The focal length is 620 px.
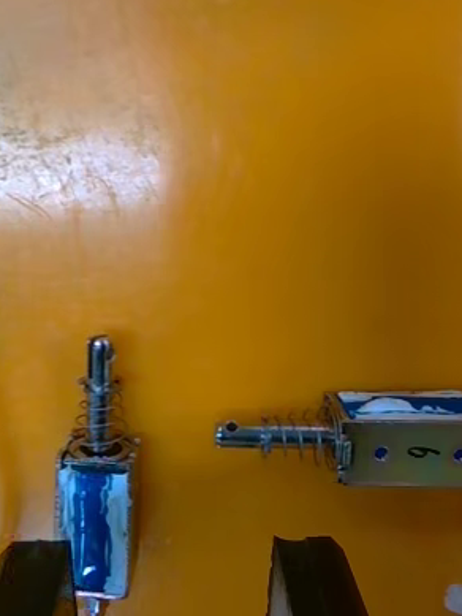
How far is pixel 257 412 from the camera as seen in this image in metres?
0.14

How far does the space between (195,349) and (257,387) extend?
0.02m

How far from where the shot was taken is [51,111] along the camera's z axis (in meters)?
0.12

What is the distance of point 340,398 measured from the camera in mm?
130

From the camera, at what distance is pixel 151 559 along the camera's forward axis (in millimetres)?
142

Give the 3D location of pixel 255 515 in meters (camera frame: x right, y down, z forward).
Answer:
(0.005, 0.046, 0.141)

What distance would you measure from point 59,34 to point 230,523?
10.9 centimetres

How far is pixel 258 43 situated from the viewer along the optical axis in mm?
120

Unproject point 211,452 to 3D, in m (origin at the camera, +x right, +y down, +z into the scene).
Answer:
(-0.004, 0.031, 0.137)

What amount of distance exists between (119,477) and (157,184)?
5.9cm

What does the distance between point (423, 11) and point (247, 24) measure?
0.113 ft

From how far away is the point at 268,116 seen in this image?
12.3 cm

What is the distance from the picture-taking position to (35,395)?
0.13m

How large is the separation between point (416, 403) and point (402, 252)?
0.03m

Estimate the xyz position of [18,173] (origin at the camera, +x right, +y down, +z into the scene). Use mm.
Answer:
(-43, -27, 121)

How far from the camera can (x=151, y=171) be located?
0.12 meters

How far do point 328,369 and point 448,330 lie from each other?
1.04 inches

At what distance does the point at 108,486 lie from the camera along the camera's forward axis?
0.12m
